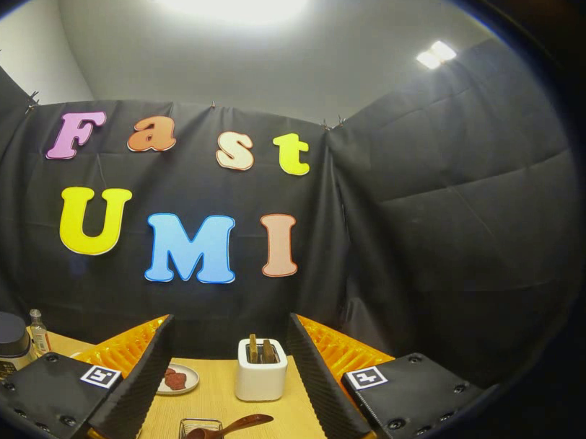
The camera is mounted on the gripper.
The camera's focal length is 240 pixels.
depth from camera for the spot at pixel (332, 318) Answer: The depth is 1095 millimeters.
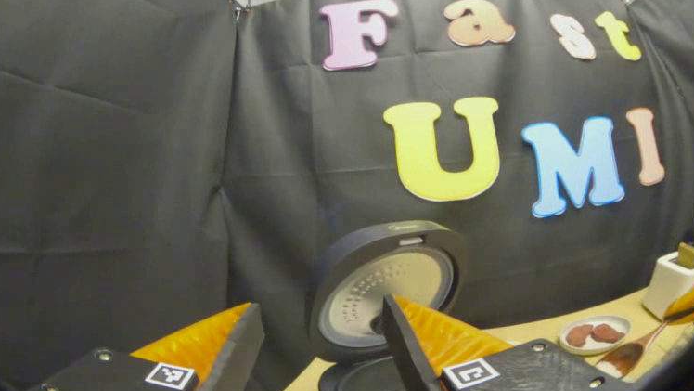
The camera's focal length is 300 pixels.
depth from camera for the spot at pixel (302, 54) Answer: The depth is 932 millimeters.
